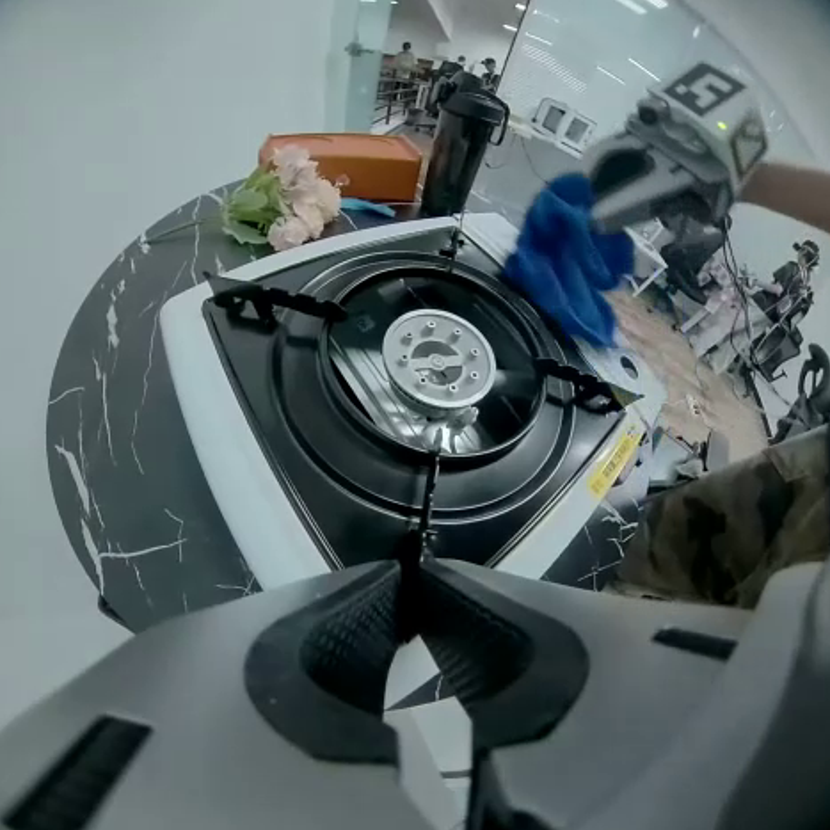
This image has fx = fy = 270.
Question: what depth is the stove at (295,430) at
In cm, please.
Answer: 12.0 centimetres.

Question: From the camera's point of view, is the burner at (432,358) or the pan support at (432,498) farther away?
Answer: The burner.

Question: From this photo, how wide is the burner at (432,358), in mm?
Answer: 67 millimetres.

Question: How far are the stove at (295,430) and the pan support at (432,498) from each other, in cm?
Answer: 7.4 centimetres.

